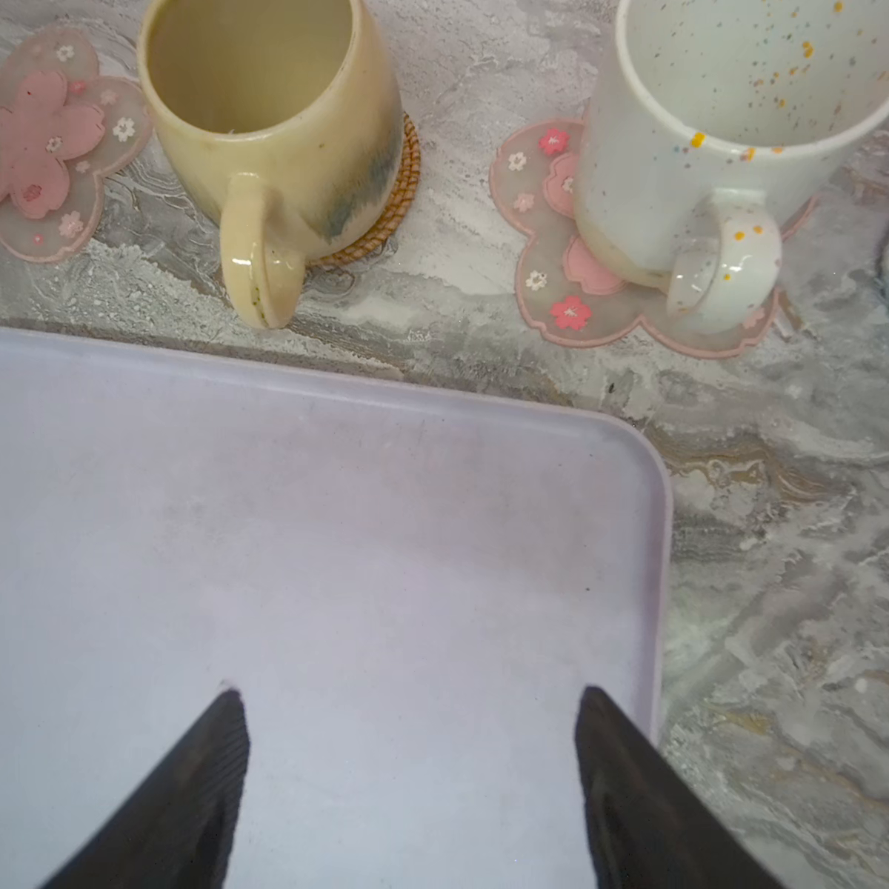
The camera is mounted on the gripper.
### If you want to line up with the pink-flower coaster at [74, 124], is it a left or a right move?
Left.

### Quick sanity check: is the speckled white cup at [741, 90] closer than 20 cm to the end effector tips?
No.

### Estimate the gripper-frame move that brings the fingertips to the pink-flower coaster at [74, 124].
Left by 20.4 cm, up by 11.1 cm, forward by 28.6 cm.

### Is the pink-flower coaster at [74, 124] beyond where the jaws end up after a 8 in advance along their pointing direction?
Yes.

